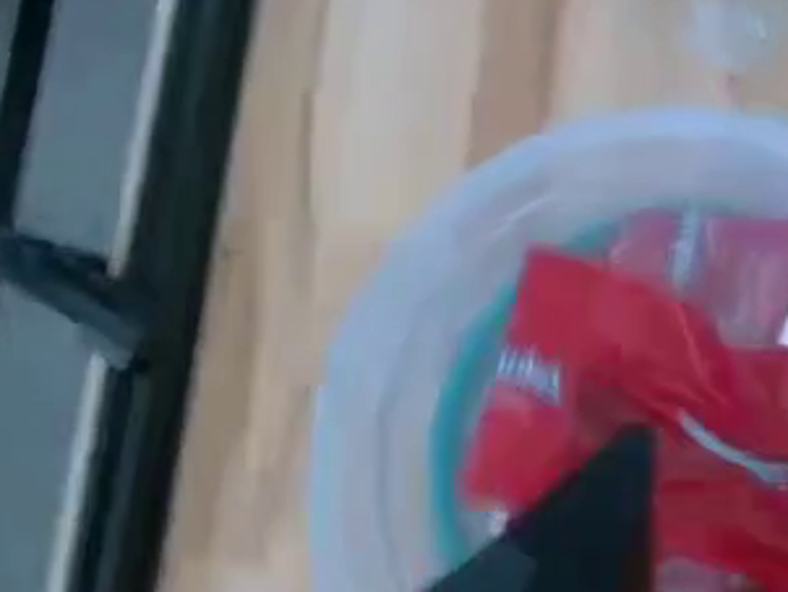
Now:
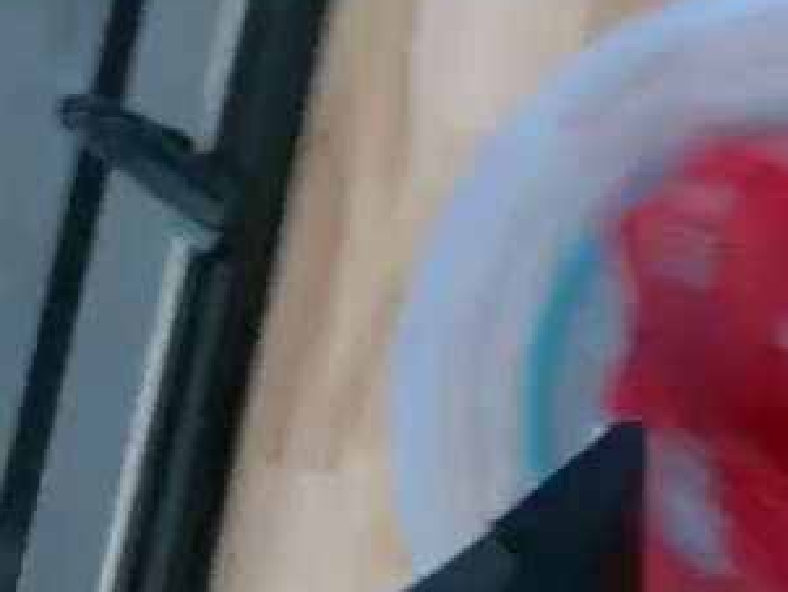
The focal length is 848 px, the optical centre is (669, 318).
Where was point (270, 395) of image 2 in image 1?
[192, 499]
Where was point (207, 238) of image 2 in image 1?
[124, 355]
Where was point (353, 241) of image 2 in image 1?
[266, 348]
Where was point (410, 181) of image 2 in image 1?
[318, 289]
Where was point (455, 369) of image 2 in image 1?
[366, 458]
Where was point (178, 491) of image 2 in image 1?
out of view
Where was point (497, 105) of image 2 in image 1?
[394, 216]
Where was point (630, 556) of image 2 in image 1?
on the gripper
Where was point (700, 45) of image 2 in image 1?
[557, 170]
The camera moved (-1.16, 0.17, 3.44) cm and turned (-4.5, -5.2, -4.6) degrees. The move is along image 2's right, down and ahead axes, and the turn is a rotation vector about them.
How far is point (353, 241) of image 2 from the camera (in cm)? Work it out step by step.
Same point in image 1: (266, 348)
Lens distortion: small
With the camera's turn undone = (266, 348) rotated by (4.5, 5.2, 4.6) degrees = (358, 253)
Disparity in y = 253 - 241 = 12 px
Pixels from centre = 253 - 318 = -65 px
Depth = (focal length × move down - pixels from centre × move ahead) / disparity = (848 × 0.17 - (-65) × 3.44) / 12 = (144.16 - (-223.6)) / 12 = 367.76 / 12 = 30.6 cm
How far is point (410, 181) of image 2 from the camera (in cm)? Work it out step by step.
Same point in image 1: (318, 289)
Lens distortion: small
With the camera's turn undone = (318, 289) rotated by (4.5, 5.2, 4.6) degrees = (409, 200)
Disparity in y = 200 - 181 = 19 px
Pixels from centre = 200 - 318 = -118 px
Depth = (focal length × move down - pixels from centre × move ahead) / disparity = (848 × 0.17 - (-118) × 3.44) / 19 = (144.16 - (-405.92)) / 19 = 550.08 / 19 = 29.0 cm
